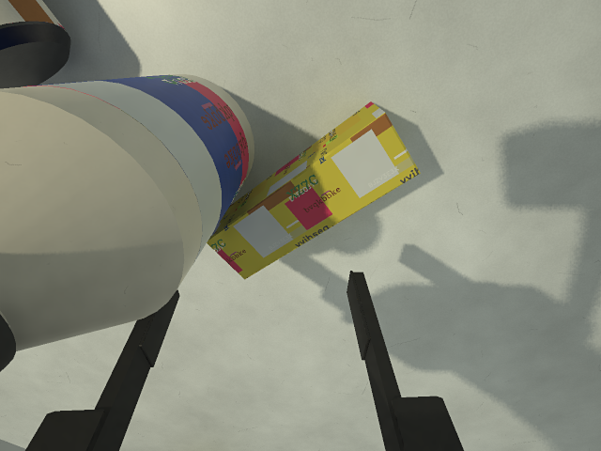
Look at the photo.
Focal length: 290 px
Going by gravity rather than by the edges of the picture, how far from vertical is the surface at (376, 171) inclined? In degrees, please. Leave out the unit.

90

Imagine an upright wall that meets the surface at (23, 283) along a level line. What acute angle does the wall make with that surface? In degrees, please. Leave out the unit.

37

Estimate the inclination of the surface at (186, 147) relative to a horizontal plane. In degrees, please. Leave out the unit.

90

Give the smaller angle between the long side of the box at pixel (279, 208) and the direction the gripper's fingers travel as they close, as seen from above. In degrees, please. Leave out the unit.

38

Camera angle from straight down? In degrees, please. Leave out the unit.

30

